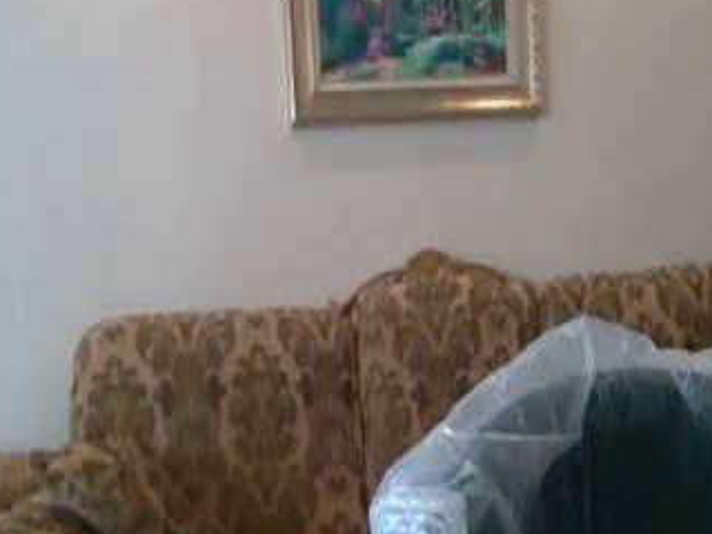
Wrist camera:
Prompt: Please tell me the depth of the surface at (192, 528) as seen from the camera.
Response: 1.57 m

Prompt: what's the real distance the surface at (446, 308) to the surface at (617, 107)
Response: 0.88 m

Prompt: For my depth test, please say which of the surface at (519, 406) and the surface at (163, 394) is the farther object.
Response: the surface at (163, 394)

Prompt: What's the range from the camera to the surface at (446, 308)?
Response: 2.03 m

Prompt: Taking the surface at (310, 523) as the closer one, how much farther is the surface at (72, 245)?
Response: 0.33 m

Prompt: Report the depth value at the surface at (617, 107).
Response: 2.44 m

Prompt: How far are the surface at (310, 523) and the surface at (163, 394) from each other?
Response: 0.45 m

